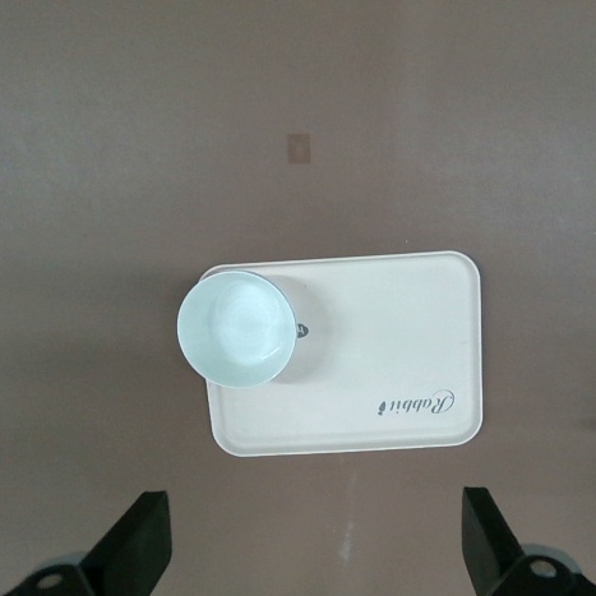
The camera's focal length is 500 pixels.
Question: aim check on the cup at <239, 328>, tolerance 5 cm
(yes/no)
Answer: No.

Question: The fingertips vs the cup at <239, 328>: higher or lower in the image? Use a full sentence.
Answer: The fingertips are lower in the image.

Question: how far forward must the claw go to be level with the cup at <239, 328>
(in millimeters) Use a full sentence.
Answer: Ignoring sideways offset, the cup at <239, 328> is ahead of the fingertips along the approach axis by 377 mm.

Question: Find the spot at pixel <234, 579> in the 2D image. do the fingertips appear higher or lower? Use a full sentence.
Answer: The fingertips are higher in the 2D image.

